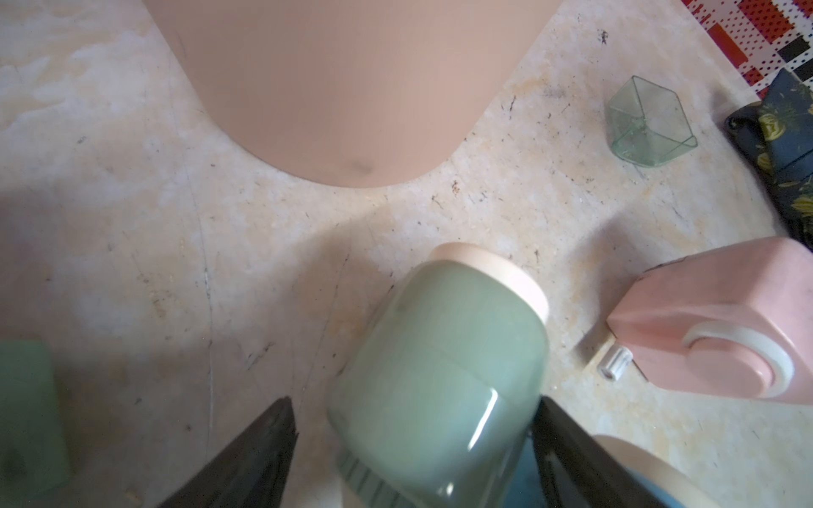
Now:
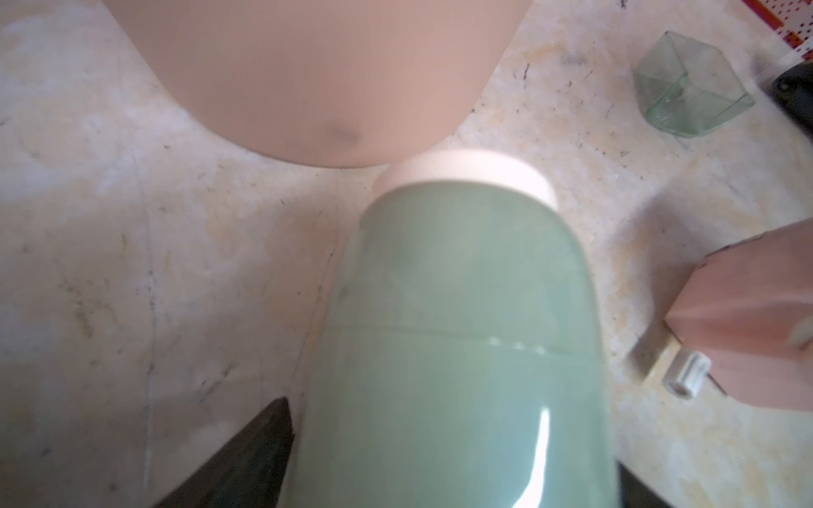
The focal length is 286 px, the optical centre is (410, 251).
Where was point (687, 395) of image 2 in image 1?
[612, 379]
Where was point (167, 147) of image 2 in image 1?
[213, 166]
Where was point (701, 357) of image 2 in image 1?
[626, 351]
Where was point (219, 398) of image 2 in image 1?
[261, 368]
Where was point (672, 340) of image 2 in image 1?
[611, 337]
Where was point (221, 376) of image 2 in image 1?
[262, 351]
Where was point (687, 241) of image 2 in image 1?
[633, 257]
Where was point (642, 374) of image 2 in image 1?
[584, 362]
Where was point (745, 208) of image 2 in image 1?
[685, 231]
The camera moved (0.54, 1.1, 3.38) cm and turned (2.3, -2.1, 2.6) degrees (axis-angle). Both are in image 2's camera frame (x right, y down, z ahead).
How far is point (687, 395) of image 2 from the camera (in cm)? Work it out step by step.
In image 1: (612, 379)
Lens distortion: small
Corrected for the turn = (612, 379) rotated by (-2.3, 2.1, -2.6) degrees = (638, 387)
Disparity in x = 638 - 687 = -49 px
Pixels from centre = 638 - 410 = 228 px
Depth = (focal length * move right - pixels from centre * move ahead) / disparity = (286 * 0.54 - 228 * 3.38) / (-49) = (154.44 - 770.64) / (-49) = -616.2 / (-49) = 12.6 cm
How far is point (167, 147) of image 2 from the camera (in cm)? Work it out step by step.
In image 1: (213, 166)
Lens distortion: small
Corrected for the turn = (213, 166) rotated by (-2.3, 2.1, -2.6) degrees = (227, 189)
Disparity in x = 227 - 167 = 60 px
Pixels from centre = 227 - 410 = -183 px
Depth = (focal length * move right - pixels from centre * move ahead) / disparity = (286 * 0.54 - (-183) * 3.38) / 60 = (154.44 - (-618.54)) / 60 = 772.98 / 60 = 12.9 cm
